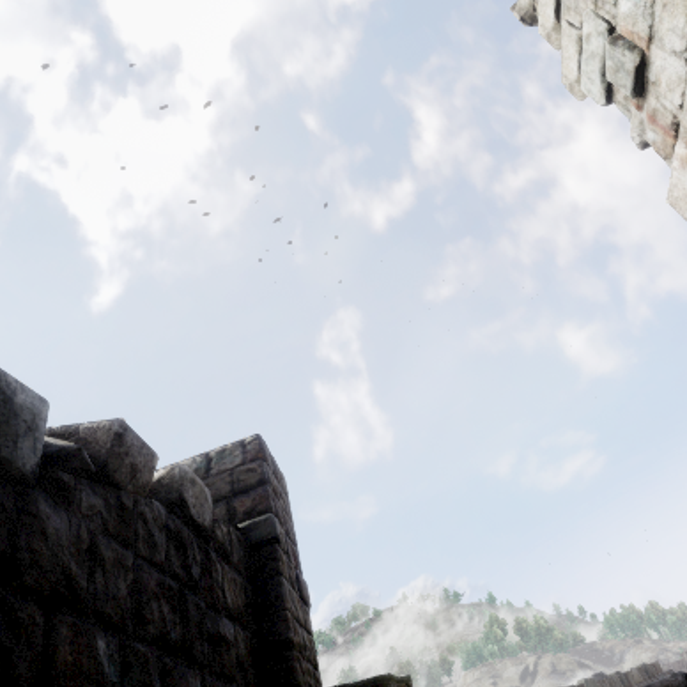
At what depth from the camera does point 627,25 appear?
385 centimetres

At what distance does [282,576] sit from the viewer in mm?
6069

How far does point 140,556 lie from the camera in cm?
372

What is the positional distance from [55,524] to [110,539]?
1.79 feet

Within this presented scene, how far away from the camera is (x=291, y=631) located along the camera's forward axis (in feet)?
19.0

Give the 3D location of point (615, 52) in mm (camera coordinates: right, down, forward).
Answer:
(2071, -2222, 4000)

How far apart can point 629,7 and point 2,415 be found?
15.1ft

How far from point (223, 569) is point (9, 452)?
300cm

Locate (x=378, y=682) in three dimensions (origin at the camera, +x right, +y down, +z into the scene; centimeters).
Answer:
(41, 369, 659)

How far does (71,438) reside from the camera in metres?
3.73

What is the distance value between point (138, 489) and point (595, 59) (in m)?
4.76

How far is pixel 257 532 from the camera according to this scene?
20.5 feet

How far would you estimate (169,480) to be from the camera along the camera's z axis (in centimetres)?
475

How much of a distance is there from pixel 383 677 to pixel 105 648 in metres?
4.50

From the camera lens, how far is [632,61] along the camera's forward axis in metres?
3.85

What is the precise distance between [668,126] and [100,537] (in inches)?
182

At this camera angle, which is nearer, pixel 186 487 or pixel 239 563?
pixel 186 487

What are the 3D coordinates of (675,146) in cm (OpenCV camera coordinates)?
(245, -146, 390)

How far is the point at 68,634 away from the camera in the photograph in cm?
280
